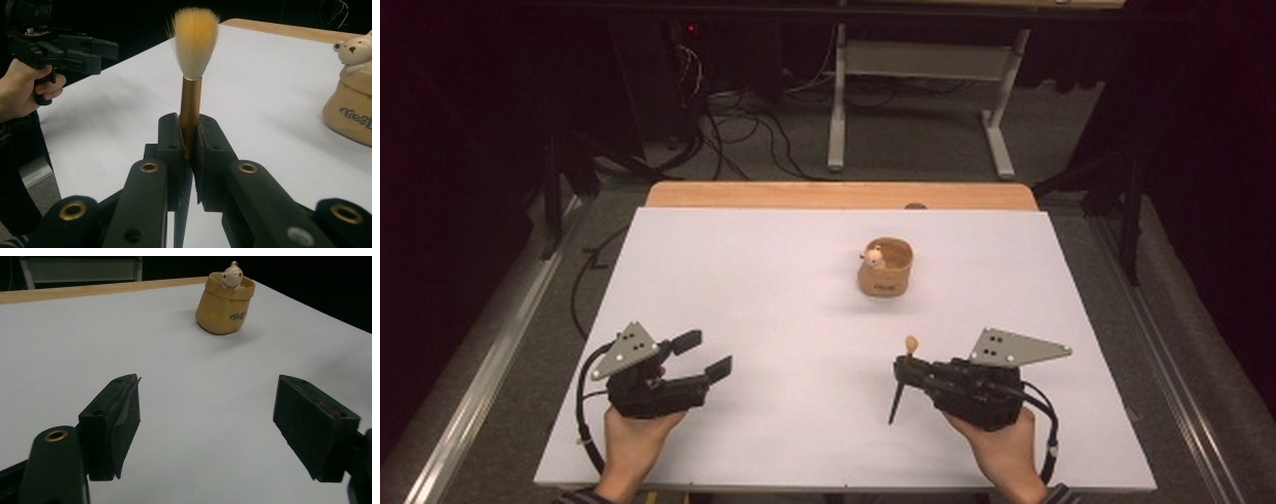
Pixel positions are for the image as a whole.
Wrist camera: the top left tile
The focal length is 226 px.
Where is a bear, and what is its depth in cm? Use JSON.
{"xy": [358, 50], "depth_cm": 19.4}
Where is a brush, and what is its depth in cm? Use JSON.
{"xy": [191, 78], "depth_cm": 8.6}
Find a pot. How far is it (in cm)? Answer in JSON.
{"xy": [357, 105], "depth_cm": 21.3}
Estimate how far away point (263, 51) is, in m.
0.432
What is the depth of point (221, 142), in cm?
8.0
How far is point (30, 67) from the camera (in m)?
0.287
